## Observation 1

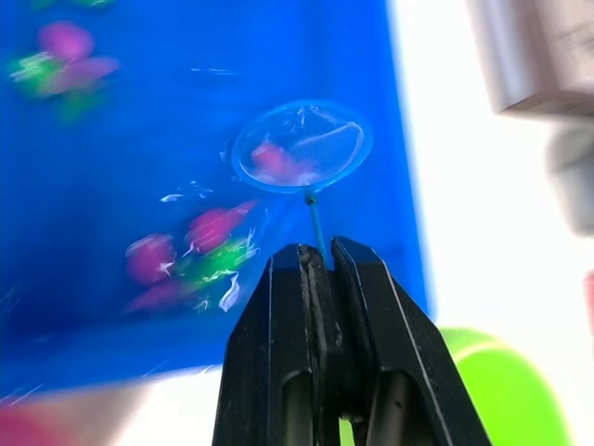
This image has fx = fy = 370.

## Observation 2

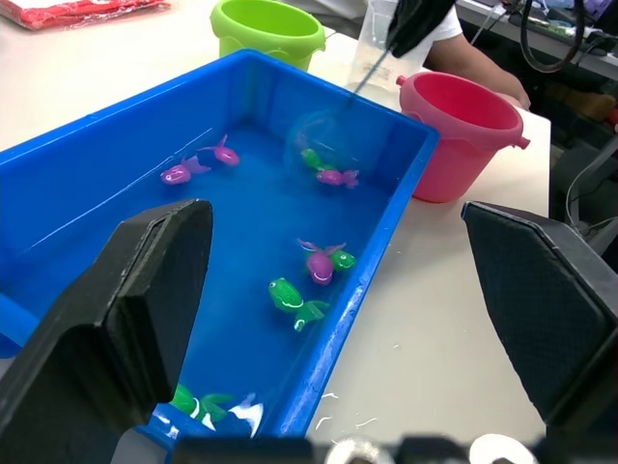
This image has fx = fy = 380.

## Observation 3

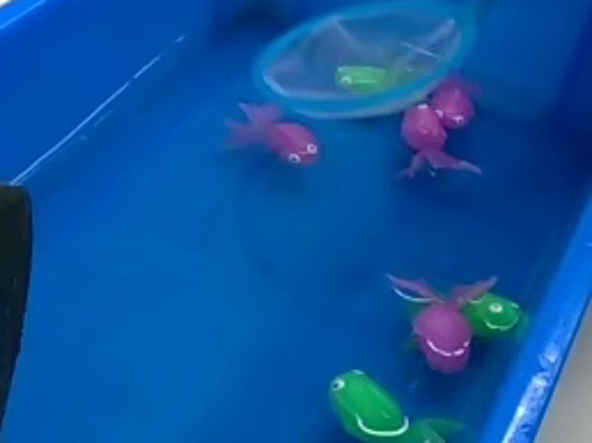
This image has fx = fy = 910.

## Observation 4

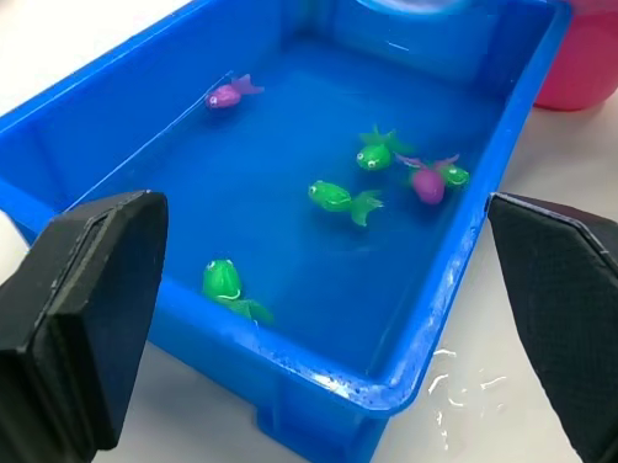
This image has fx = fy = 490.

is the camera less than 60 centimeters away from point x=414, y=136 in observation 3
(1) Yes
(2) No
1
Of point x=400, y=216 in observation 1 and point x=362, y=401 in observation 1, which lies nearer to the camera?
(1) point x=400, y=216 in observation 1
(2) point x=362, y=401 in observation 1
2
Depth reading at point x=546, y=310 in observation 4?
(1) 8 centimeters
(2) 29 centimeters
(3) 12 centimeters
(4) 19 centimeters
1
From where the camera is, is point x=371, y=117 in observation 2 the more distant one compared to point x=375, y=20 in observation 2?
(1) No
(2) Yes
1
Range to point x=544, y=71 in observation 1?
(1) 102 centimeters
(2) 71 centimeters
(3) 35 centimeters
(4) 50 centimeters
3
